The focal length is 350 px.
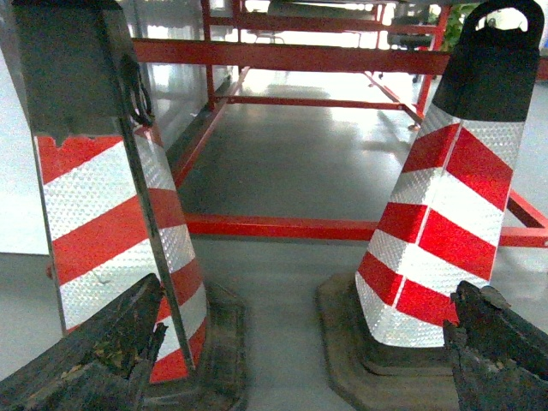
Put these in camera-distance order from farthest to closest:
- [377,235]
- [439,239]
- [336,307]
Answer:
1. [336,307]
2. [377,235]
3. [439,239]

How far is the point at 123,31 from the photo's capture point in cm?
38.1

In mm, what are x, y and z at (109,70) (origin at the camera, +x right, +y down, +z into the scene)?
(-180, -151, 360)

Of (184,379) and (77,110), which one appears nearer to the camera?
(77,110)

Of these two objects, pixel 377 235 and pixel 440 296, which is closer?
pixel 440 296

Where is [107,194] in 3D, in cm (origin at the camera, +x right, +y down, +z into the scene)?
(-20.8, -2.4, 41.2)

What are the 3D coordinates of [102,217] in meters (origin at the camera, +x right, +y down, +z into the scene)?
(-0.219, 0.004, 0.422)

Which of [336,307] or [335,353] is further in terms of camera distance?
[336,307]

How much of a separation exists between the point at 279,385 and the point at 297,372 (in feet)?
0.145

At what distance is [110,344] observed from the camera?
7.6 cm

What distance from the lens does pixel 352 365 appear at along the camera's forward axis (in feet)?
2.222

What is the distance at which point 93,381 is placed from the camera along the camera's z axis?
0.227 feet

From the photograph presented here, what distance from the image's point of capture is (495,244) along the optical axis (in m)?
0.552

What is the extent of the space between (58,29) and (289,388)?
0.652 meters

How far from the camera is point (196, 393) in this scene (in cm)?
57.7

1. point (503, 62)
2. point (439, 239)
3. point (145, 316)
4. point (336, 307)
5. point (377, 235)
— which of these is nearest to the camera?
point (145, 316)

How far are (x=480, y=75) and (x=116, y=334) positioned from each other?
0.517 meters

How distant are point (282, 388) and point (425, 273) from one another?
1.130ft

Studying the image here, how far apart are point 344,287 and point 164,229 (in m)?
0.530

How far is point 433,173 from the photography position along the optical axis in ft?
1.677

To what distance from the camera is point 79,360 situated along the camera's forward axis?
0.223ft

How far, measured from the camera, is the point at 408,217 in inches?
22.28

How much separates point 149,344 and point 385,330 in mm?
595
